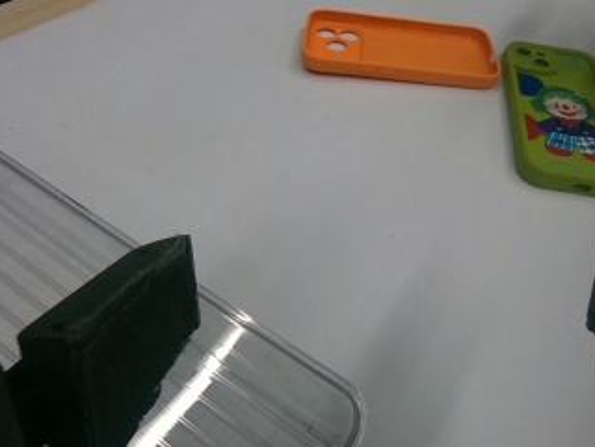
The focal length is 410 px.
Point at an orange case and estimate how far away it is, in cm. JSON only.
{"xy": [367, 45], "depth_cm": 33.1}
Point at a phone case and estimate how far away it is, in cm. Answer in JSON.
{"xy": [571, 146], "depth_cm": 26.2}
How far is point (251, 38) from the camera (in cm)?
32.7
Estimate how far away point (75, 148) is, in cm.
24.3
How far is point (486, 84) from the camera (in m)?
0.306
